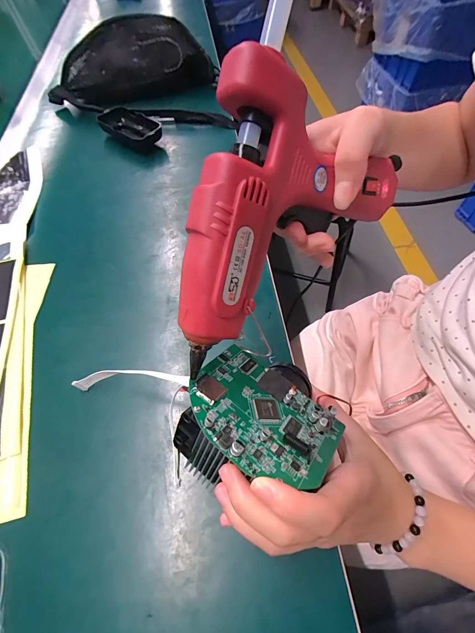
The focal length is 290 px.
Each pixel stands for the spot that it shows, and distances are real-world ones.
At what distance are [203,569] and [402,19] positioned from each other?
2.104m

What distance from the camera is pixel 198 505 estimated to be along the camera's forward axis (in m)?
0.214

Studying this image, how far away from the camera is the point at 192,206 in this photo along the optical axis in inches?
5.84

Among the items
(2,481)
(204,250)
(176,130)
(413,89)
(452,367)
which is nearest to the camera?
(204,250)

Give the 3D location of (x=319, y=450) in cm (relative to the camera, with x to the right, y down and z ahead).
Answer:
(4.7, 7.8, 17.0)

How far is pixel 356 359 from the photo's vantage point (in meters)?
0.363

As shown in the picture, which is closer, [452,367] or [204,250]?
[204,250]

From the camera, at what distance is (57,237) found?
364 mm

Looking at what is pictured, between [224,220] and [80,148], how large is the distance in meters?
0.455

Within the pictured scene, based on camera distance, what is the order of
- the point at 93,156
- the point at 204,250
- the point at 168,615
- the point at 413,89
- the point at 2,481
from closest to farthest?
the point at 204,250 < the point at 168,615 < the point at 2,481 < the point at 93,156 < the point at 413,89

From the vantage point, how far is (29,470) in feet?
0.760

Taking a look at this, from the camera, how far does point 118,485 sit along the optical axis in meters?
0.222

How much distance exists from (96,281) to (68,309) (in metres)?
0.041

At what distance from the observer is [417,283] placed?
375 millimetres

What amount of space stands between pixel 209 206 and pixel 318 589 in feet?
0.795

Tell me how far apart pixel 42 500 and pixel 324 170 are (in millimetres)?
303

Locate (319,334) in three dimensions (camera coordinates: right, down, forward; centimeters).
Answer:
(11.3, 2.6, 40.5)

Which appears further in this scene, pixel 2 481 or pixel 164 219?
pixel 164 219

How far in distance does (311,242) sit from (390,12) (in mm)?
2023

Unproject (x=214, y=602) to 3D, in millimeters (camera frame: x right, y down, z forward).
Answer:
(-15, 183, 188)

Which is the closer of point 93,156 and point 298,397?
point 298,397

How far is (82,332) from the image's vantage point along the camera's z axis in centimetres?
29.2

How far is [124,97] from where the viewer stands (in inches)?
20.47
